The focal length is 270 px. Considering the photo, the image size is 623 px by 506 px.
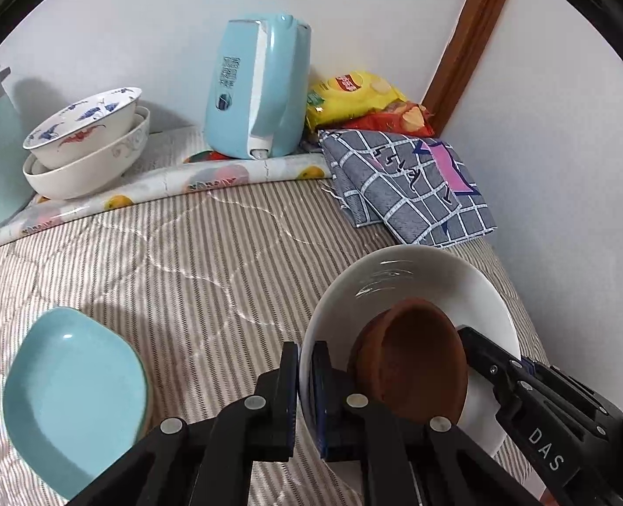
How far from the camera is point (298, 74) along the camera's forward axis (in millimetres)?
291

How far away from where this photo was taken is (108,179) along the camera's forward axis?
24.7 cm

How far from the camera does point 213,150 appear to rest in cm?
36.3

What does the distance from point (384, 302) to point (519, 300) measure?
0.374 m

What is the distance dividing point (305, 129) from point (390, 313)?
0.367m

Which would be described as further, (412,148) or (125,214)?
(412,148)

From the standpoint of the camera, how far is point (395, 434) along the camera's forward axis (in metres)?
0.058

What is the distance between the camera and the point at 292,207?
0.324m

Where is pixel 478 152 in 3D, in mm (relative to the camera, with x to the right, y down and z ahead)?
(373, -235, 491)

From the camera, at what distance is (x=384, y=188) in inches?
11.49

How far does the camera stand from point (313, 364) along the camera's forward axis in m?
0.094

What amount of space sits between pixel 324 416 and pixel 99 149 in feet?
1.026

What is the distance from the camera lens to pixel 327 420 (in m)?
0.068

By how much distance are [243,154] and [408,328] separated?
0.994 feet

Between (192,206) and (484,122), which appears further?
(484,122)

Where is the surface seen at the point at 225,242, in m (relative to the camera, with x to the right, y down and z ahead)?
(-0.089, -0.012, 0.272)

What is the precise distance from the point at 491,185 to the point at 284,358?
588 millimetres

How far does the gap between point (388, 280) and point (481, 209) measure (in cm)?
35.5

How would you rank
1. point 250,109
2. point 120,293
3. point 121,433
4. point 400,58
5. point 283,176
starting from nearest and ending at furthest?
point 121,433
point 120,293
point 250,109
point 283,176
point 400,58

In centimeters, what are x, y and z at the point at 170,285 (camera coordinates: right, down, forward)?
(-13.2, 2.8, 22.8)

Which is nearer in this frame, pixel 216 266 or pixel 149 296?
pixel 149 296

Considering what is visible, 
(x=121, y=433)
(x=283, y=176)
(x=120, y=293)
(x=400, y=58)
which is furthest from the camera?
(x=400, y=58)

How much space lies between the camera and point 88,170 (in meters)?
0.211
